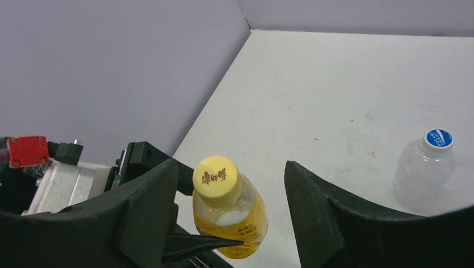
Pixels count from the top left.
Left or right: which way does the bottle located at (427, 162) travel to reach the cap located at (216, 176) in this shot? left
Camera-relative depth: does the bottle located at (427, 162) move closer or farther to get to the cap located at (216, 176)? closer
